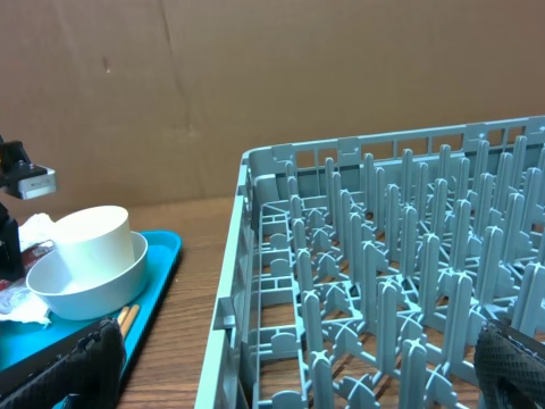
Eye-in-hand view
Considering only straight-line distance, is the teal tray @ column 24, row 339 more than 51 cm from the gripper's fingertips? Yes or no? No
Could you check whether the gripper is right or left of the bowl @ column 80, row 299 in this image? right
